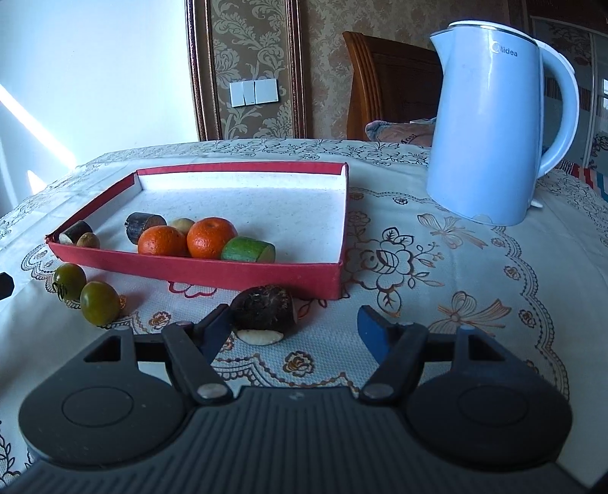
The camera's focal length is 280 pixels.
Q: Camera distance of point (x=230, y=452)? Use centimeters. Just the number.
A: 3.8
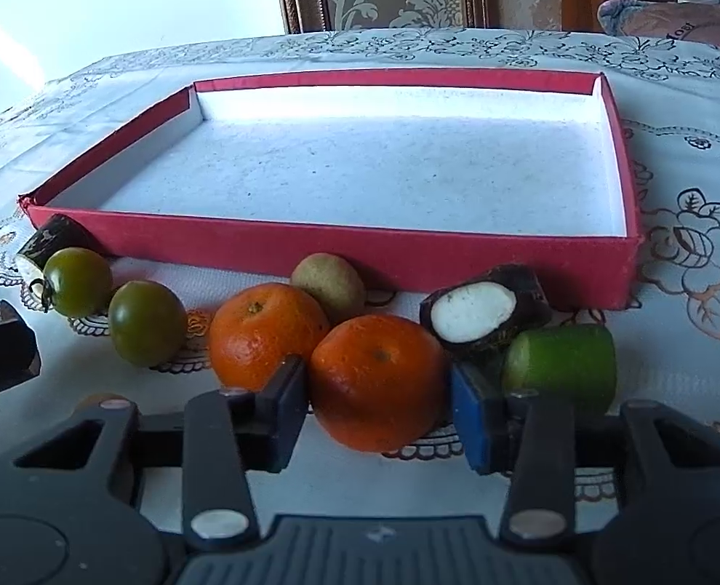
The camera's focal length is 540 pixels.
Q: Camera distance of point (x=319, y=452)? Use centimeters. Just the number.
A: 16.6
